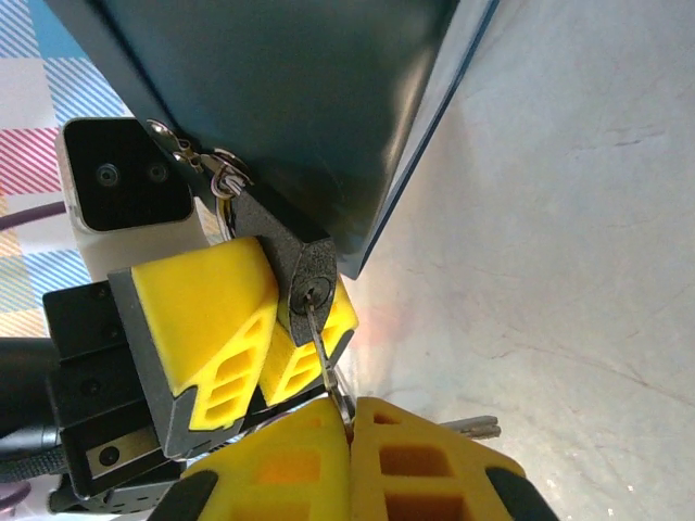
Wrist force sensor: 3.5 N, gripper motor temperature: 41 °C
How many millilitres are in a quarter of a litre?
250 millilitres
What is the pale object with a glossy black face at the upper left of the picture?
It looks like a camera device with round lenses on its face.
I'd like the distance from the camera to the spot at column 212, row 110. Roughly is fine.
0.10 m
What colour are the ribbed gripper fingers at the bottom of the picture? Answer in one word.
Yellow
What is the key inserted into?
The key is in the keyhole of the padlock.
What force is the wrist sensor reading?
The wrist force sensor reads 3.5 N.
